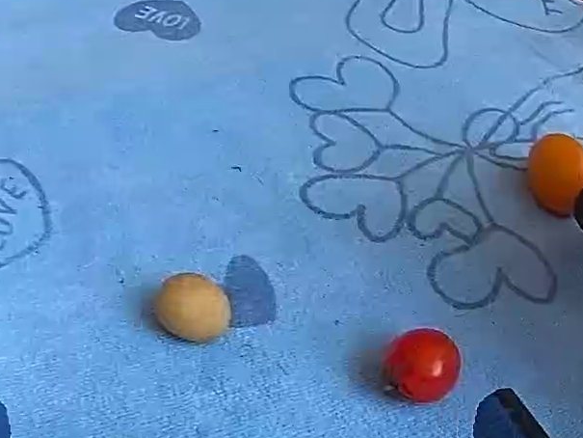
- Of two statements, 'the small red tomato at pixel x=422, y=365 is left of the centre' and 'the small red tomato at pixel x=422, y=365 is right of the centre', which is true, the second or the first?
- The second.
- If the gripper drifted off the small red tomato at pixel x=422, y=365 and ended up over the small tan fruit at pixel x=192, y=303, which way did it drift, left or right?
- Left.
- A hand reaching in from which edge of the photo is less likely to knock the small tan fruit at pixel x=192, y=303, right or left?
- Right.
